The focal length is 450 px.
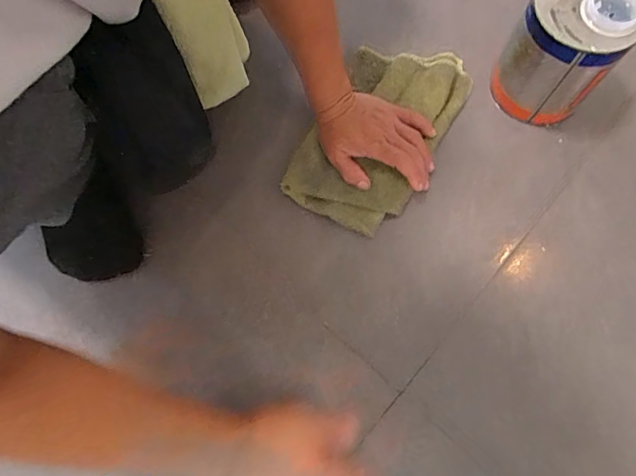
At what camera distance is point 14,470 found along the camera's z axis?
16.07 inches

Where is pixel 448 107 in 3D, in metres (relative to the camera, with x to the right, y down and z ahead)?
(0.144, -0.145, 0.489)

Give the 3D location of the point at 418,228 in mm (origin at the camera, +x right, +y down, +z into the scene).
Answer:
(106, -11, 475)

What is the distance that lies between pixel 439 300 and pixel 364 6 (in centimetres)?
38.0

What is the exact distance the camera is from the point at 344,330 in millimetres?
445

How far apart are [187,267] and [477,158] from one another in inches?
12.87

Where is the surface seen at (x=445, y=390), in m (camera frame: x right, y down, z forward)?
(0.119, 0.142, 0.428)

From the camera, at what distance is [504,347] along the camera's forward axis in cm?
43.9

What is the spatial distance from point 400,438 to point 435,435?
33mm

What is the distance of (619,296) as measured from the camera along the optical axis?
16.83 inches

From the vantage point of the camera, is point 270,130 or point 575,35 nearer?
point 575,35

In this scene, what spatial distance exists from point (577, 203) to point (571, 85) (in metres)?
0.117

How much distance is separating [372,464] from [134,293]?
0.275 m

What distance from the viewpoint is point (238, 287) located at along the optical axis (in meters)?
0.470

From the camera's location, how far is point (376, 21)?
0.553 m

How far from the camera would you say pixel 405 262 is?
46.7cm

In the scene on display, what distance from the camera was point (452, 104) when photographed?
489mm

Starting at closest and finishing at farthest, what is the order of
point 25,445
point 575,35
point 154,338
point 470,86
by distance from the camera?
point 25,445
point 575,35
point 154,338
point 470,86

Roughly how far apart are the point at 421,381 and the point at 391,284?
0.095 metres

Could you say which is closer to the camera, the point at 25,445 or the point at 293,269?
the point at 25,445

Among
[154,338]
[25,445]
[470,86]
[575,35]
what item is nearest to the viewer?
[25,445]

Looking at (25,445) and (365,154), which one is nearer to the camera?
(25,445)

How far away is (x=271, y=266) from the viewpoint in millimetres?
475
